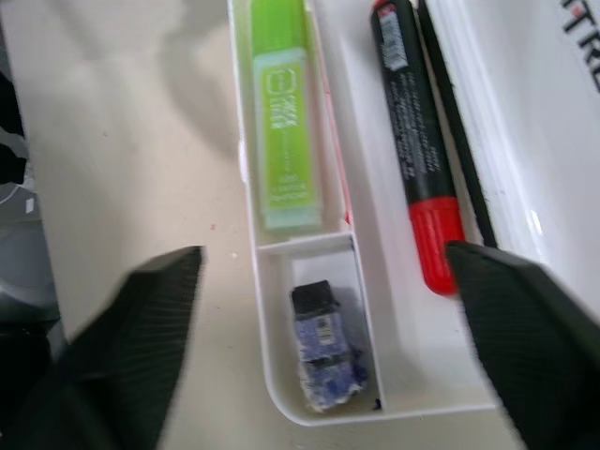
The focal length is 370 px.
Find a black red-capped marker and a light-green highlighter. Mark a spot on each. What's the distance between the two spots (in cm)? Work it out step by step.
Black red-capped marker: pixel (416, 141), depth: about 14.7 cm
Light-green highlighter: pixel (280, 121), depth: about 15.6 cm
Difference across the image: about 5.5 cm
Depth difference = 15.6 - 14.7 = 0.9 cm
Straight-line distance = sqrt(difference across the image^2 + depth difference^2) = sqrt(5.5^2 + 0.9^2) = 5.6 cm
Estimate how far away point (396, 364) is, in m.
0.143
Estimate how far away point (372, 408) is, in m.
0.136
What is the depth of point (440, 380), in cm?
13.8
